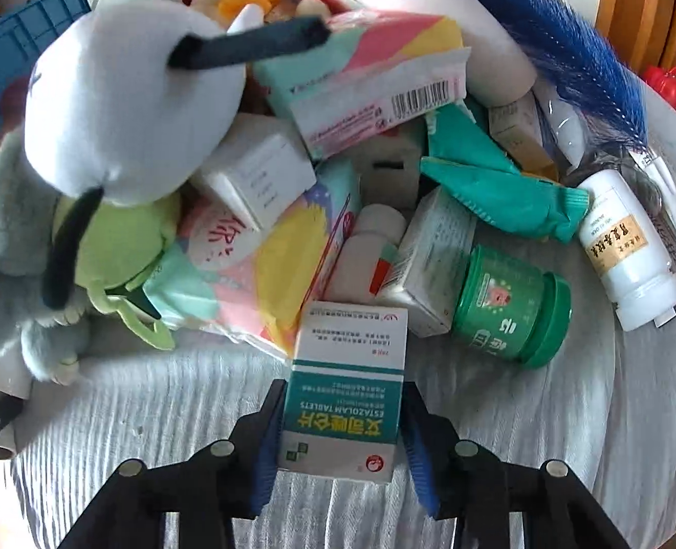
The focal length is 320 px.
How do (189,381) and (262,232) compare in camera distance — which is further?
(189,381)

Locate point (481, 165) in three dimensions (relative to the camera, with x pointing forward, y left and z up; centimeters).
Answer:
(11.0, -5.6, 4.4)

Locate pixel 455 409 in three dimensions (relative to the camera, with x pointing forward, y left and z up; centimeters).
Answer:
(10.4, -4.4, -5.0)

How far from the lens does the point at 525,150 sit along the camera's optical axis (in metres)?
0.142

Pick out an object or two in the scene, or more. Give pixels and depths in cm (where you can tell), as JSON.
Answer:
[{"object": "blue feather brush", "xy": [567, 45]}, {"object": "white bottle", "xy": [622, 249]}, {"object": "green jar", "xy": [510, 305], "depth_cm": 9.5}, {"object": "white plush", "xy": [121, 112], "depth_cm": 5.3}, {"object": "teal-and-white tablet box", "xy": [348, 377], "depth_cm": 9.2}]

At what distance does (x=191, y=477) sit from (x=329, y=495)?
0.059 m

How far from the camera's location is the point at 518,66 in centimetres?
11.9

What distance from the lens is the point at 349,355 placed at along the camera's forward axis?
0.094 m

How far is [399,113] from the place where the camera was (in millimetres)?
105

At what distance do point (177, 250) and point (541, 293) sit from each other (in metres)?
0.129

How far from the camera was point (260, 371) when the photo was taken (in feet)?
0.403

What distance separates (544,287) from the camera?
0.095 metres

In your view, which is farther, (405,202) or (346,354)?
(405,202)

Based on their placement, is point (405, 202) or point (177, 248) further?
point (405, 202)

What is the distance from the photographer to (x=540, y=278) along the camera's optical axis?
98 millimetres

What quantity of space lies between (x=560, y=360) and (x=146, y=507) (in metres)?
0.153

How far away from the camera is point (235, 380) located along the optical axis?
122 mm

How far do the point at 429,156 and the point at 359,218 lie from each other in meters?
0.038
